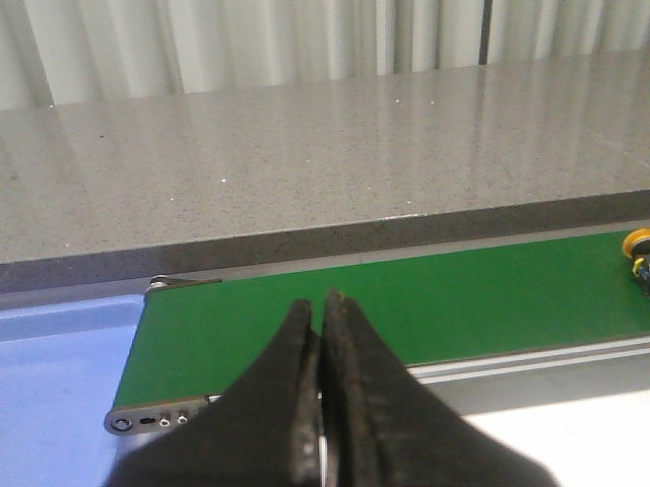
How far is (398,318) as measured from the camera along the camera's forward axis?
0.455m

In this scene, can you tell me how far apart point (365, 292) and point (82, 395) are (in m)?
0.295

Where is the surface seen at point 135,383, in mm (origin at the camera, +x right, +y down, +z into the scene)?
(-157, 134, 414)

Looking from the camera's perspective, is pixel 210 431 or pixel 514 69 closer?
pixel 210 431

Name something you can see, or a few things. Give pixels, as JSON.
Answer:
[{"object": "button", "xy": [639, 255]}]

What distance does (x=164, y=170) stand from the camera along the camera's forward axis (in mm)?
737

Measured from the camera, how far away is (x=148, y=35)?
108.4cm

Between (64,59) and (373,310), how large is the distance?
939 millimetres

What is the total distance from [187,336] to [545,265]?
358mm

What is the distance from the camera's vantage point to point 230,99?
1053mm

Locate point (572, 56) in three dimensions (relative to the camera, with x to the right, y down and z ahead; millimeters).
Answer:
(575, -385, 1172)

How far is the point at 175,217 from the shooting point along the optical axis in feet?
1.982

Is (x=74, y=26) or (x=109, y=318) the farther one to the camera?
(x=74, y=26)

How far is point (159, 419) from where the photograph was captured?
1.286ft

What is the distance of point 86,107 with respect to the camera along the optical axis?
1.083m

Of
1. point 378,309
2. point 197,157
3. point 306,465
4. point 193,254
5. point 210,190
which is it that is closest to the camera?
point 306,465

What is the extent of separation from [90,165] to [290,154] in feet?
1.020

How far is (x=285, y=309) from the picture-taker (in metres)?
0.477
